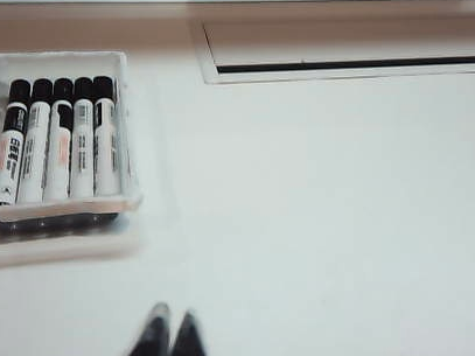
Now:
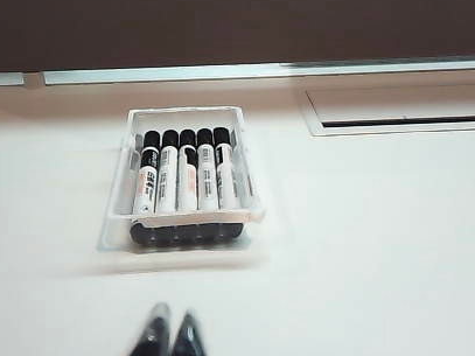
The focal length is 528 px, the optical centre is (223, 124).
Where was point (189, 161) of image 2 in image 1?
[63, 123]
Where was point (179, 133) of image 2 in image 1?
[52, 83]
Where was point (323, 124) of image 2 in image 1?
[219, 68]
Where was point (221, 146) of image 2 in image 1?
[101, 102]
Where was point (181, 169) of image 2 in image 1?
[52, 134]
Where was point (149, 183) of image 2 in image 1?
[13, 154]
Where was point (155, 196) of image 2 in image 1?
[19, 172]
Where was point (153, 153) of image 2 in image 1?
[20, 111]
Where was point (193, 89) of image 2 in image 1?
[75, 16]
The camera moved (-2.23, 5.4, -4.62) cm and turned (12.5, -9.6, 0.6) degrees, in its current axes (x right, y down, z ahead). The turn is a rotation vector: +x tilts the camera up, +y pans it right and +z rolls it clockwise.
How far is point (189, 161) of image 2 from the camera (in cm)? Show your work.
In image 1: (63, 123)
Lens distortion: small
With the camera's turn undone = (63, 123) rotated by (-12.5, 9.6, -0.6) degrees = (154, 239)
Disparity in y = 239 - 161 = 78 px
Pixels from centre = 239 - 124 = 115 px
Depth = (focal length * move down - pixels from centre * move ahead) / disparity = (528 * 5.4 - 115 * (-4.62)) / 78 = (2851.2 - (-531.3)) / 78 = 3382.5 / 78 = 43.4 cm
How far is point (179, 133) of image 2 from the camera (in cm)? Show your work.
In image 1: (52, 83)
Lens distortion: small
With the camera's turn undone = (52, 83) rotated by (-12.5, 9.6, -0.6) degrees = (145, 200)
Disparity in y = 200 - 133 = 67 px
Pixels from centre = 200 - 124 = 76 px
Depth = (focal length * move down - pixels from centre * move ahead) / disparity = (528 * 5.4 - 76 * (-4.62)) / 67 = (2851.2 - (-351.12)) / 67 = 3202.32 / 67 = 47.8 cm
